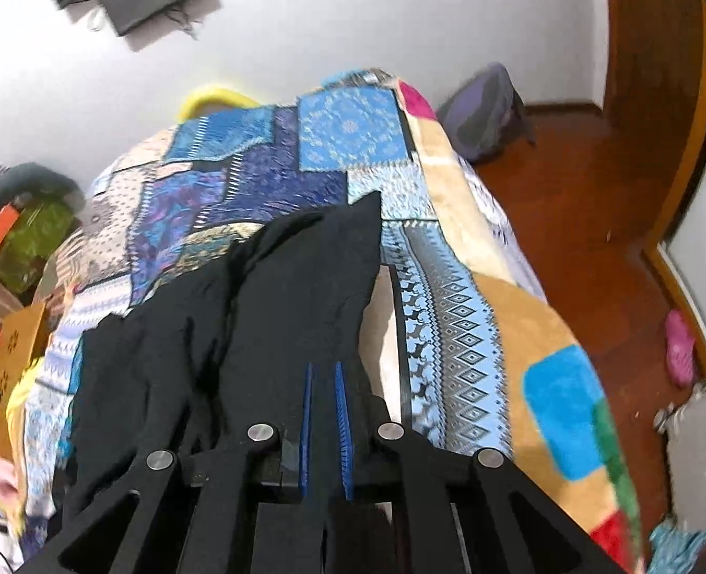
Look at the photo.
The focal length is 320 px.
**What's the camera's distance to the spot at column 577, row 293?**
843 mm.

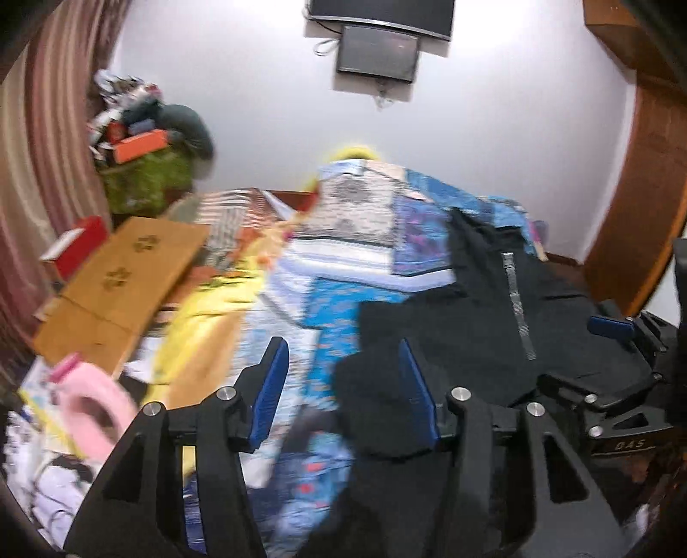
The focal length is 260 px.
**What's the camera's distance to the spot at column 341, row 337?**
385 mm.

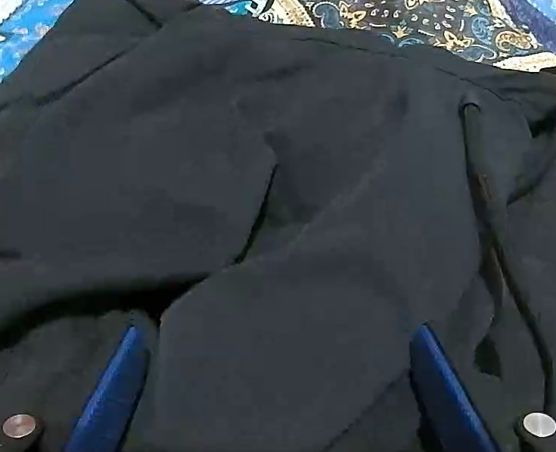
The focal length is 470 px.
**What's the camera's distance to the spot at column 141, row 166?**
198 mm.

